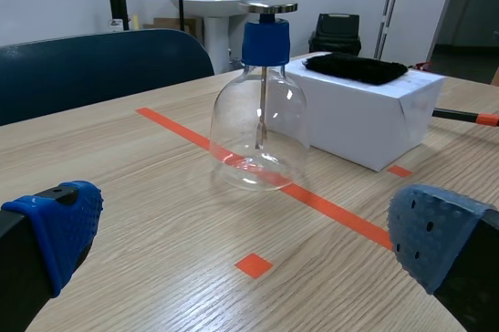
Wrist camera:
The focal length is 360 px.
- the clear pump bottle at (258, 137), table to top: 5.6 inches.
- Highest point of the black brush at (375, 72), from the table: 3.4 inches.
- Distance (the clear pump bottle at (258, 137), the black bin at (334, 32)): 87.2 inches.
